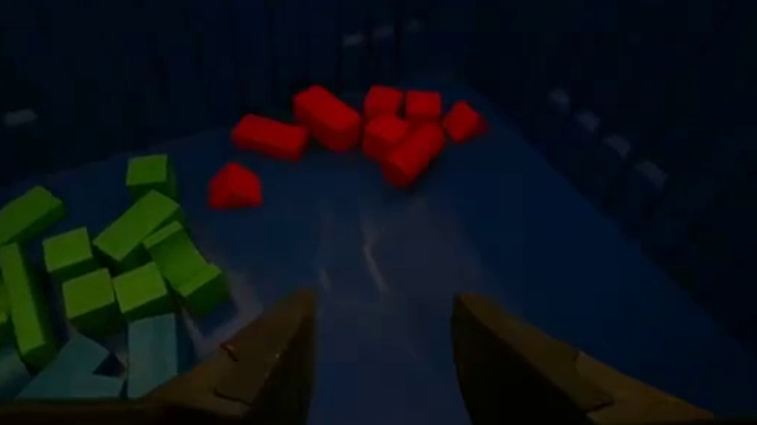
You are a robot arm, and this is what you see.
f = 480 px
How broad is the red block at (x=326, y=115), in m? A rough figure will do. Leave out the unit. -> 0.04
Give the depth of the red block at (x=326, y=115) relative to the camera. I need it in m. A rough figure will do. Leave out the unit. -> 0.42
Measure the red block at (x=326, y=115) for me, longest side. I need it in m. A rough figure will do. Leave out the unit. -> 0.07
